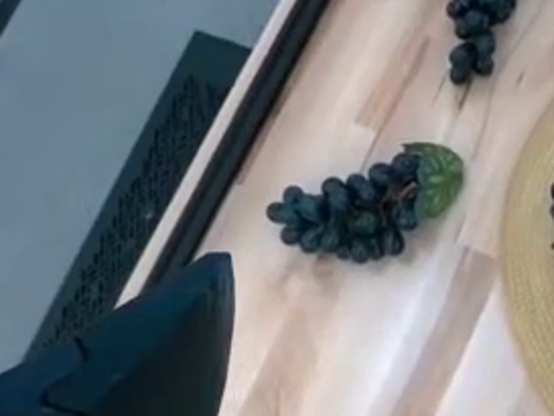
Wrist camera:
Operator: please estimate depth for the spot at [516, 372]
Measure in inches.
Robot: 17.6 inches
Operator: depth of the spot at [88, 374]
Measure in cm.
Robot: 6.8 centimeters
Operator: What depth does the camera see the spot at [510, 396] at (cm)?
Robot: 44.4 centimeters
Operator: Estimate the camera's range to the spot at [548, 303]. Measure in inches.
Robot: 17.7 inches
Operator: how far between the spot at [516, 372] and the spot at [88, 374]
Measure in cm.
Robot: 43.2 centimeters
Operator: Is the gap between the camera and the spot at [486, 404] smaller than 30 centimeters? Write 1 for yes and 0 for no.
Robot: 0
